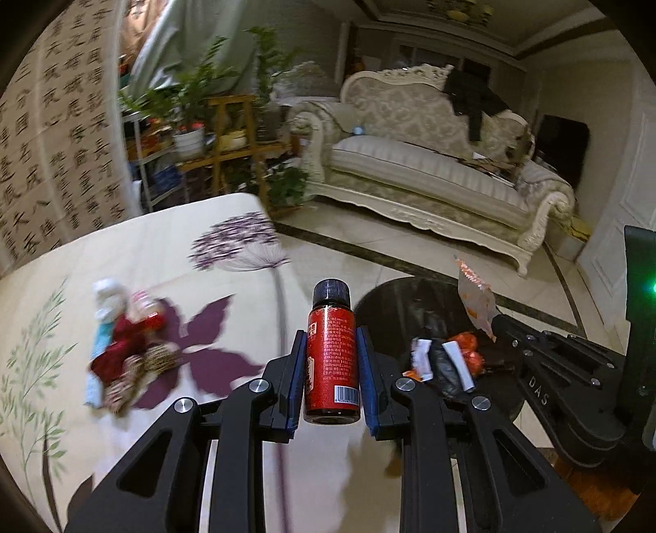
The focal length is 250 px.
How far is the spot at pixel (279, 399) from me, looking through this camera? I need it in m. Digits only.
0.074
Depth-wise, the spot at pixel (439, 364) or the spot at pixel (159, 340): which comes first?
spot at pixel (159, 340)
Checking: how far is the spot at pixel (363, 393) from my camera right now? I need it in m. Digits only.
0.083
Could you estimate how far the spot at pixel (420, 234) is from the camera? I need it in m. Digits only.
1.526
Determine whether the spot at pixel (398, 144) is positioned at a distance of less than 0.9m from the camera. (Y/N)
N
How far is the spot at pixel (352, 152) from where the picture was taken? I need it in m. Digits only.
1.319
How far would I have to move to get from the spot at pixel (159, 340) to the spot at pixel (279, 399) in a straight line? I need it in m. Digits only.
0.166
